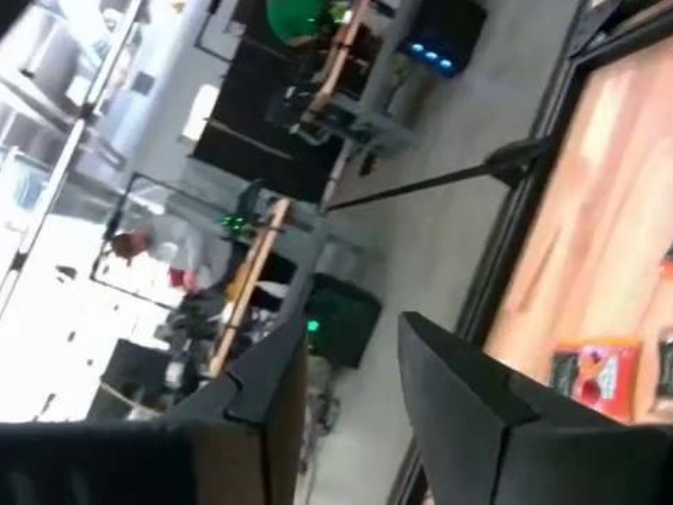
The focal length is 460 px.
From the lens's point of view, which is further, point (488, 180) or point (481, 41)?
point (481, 41)

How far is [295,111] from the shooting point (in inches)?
173.94

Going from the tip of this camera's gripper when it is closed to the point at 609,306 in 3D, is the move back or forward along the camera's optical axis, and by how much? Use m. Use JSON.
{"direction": "forward", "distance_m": 0.280}

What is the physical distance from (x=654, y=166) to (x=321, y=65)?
13.000 ft

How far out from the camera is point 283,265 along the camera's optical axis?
152.48 inches

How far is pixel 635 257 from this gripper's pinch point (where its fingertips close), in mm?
368

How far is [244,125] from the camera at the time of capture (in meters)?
4.492

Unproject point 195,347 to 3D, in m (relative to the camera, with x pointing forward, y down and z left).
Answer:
(3.623, 0.768, 1.148)

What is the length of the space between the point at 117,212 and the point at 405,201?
247.1 cm

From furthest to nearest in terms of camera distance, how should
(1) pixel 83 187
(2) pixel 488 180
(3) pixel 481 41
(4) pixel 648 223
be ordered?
(1) pixel 83 187 → (3) pixel 481 41 → (2) pixel 488 180 → (4) pixel 648 223

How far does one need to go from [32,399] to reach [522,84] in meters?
4.054

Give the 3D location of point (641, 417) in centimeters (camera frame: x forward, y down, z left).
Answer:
(32.6, 11.6, -21.4)

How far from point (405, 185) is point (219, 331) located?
185.7 centimetres

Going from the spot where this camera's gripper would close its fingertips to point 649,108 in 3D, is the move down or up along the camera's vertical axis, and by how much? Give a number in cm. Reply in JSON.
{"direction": "up", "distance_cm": 15.5}

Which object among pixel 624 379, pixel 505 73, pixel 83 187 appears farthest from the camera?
pixel 83 187

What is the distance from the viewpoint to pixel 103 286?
3688 mm

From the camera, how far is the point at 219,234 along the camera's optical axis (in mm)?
3899

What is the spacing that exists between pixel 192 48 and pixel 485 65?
9.017ft

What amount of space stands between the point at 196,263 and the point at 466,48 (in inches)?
105.76

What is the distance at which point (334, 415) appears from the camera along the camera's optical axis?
2993 mm

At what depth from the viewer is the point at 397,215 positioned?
3435 mm

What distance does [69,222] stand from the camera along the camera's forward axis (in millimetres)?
3738

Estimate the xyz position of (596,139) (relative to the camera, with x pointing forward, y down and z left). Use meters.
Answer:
(0.489, -0.119, -0.273)

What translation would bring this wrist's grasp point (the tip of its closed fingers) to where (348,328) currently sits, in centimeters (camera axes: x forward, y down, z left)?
(301.4, 50.4, -7.1)

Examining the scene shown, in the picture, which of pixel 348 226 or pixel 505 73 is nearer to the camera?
pixel 505 73

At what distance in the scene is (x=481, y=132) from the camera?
269.9 cm

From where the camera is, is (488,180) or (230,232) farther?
(230,232)
